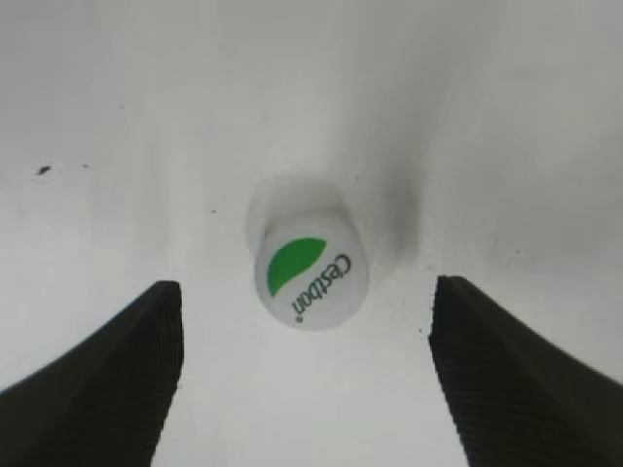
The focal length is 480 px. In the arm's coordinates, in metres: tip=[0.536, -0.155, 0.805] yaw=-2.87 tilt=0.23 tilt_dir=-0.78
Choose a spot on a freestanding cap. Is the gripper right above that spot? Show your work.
Freestanding cap: at (311, 276)
Going straight down, the gripper lands at: (310, 310)
Gap right in the image ≈ 0.000 m
Gap up in the image ≈ 0.009 m
Image right, in the arm's axes = (cos(yaw), sin(yaw)) = (cos(-2.87), sin(-2.87)) = (-0.963, -0.268)
Image up, in the arm's axes = (-sin(yaw), cos(yaw)) = (0.268, -0.963)
Move = gap right × image right + gap up × image up = 0.000 × (-0.963, -0.268) + 0.009 × (0.268, -0.963) = (0.002, -0.009) m
Goal = tip + move = (0.536, -0.155) + (0.002, -0.009) = (0.538, -0.164) m
Length of the move = √(0.002² + (-0.009)²) = 0.009 m
Lined up (within 0.02 m)? 0.009 < 0.02, so yes
